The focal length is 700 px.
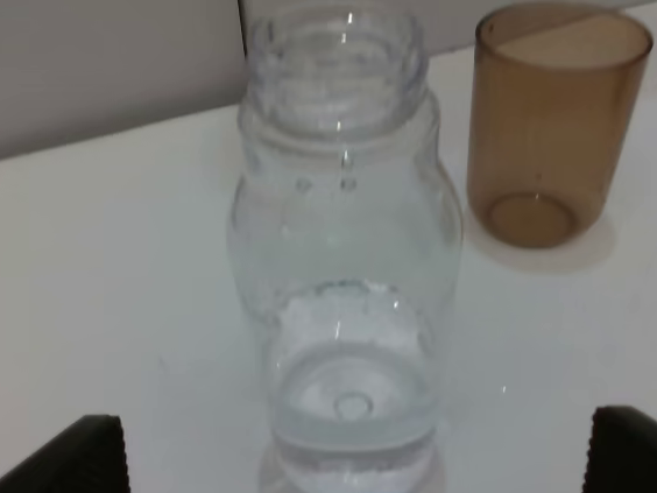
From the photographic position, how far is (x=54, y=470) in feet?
0.305

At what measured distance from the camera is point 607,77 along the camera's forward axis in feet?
0.995

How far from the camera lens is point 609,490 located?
10.5 cm

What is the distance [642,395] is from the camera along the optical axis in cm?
29.2

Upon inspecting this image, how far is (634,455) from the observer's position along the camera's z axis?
0.099 m

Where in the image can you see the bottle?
(345, 270)

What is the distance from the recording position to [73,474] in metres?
0.096

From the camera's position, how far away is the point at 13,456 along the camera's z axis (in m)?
0.279
